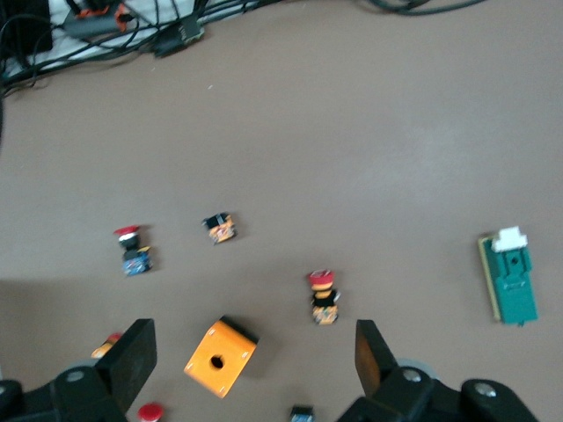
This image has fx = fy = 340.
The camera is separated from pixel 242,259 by 0.54m.
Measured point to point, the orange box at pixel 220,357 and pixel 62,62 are 0.55m apart.
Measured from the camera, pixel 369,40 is 0.50m away.
